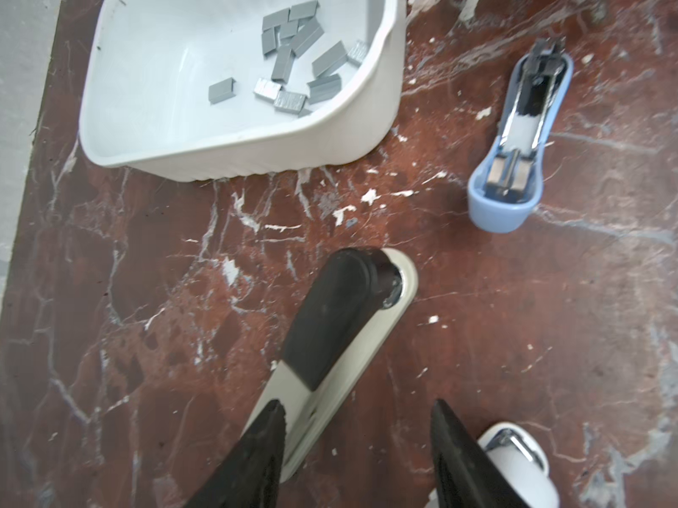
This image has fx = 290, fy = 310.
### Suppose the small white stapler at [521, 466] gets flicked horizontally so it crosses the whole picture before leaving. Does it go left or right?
Left

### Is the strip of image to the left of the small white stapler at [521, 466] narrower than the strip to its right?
No

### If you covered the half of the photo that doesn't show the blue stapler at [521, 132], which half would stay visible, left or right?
Right

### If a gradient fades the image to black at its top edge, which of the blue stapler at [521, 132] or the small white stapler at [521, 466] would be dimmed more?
The blue stapler

